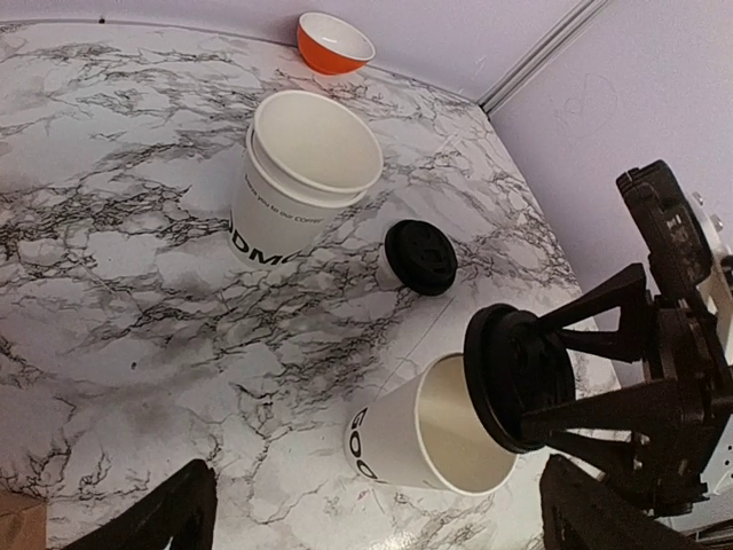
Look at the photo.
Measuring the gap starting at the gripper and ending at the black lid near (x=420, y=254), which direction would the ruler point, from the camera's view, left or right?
right
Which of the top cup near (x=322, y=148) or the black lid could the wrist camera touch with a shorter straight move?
the top cup
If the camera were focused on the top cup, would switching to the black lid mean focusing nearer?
no
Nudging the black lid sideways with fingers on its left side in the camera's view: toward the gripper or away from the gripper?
away from the gripper
